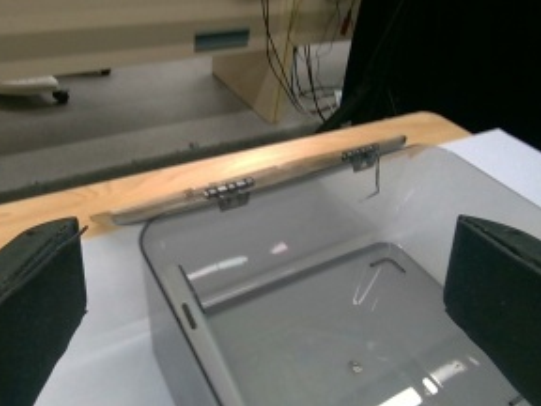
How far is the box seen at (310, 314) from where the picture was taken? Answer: roughly 29.8 centimeters
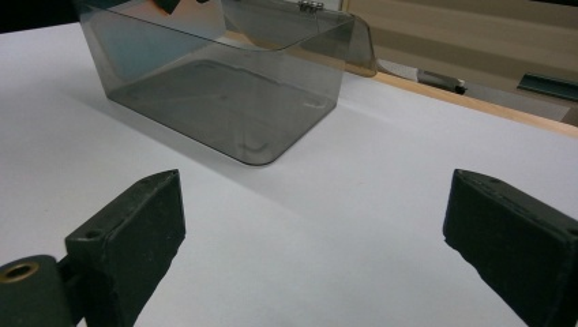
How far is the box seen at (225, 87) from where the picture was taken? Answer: roughly 21.9 centimeters
